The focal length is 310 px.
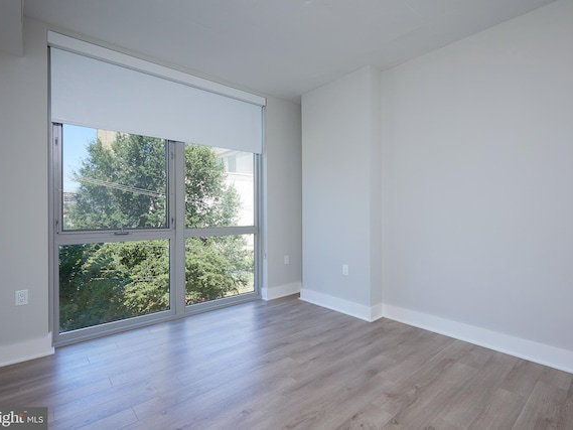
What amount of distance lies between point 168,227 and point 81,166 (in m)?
0.97

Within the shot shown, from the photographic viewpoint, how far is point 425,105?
9.88 ft

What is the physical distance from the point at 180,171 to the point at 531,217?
331 cm

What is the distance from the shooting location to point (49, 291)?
2671mm

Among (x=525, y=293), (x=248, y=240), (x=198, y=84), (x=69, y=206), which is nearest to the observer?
(x=525, y=293)

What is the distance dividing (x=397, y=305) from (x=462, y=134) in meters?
1.84

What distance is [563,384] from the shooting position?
1980mm

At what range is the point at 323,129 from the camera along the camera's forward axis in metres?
3.76

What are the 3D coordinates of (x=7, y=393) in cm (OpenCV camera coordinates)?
(-178, 114, 205)

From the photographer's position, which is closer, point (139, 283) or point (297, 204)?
point (139, 283)

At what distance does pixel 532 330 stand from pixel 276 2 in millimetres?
3203

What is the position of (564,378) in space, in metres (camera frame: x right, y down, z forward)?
(1.95, 1.14, 2.05)

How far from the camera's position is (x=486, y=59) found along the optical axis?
2573 millimetres

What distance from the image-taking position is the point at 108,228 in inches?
118

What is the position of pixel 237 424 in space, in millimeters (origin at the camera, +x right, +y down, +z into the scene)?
(-269, 1154, 1700)

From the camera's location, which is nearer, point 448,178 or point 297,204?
point 448,178

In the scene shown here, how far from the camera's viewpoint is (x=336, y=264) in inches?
143

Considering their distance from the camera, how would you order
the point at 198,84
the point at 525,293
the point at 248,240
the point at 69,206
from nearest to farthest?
the point at 525,293 → the point at 69,206 → the point at 198,84 → the point at 248,240

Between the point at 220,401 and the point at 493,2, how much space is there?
336 centimetres

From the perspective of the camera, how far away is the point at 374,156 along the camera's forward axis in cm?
329

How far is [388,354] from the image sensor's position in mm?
2464

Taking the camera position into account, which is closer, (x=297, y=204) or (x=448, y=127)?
(x=448, y=127)

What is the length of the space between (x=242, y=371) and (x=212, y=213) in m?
1.94
